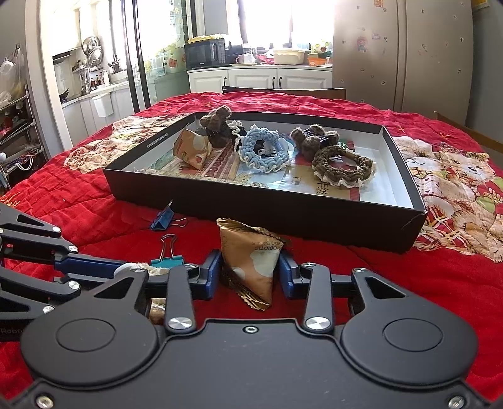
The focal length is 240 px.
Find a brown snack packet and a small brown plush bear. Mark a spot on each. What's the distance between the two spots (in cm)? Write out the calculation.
Brown snack packet: at (250, 250), depth ≈ 12.8 cm
Small brown plush bear: at (219, 132), depth ≈ 31.6 cm
Difference across the image ≈ 12.8 cm
Depth difference = 31.6 − 12.8 = 18.8 cm
Distance = √(difference across the image² + depth difference²) = √(12.8² + 18.8²) = 22.7 cm
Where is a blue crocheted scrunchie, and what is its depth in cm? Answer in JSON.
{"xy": [278, 161], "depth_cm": 26.0}
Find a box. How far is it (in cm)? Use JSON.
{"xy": [383, 215], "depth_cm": 14.7}
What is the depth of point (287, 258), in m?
0.120
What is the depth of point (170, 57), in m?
1.877
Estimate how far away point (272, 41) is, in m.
1.901
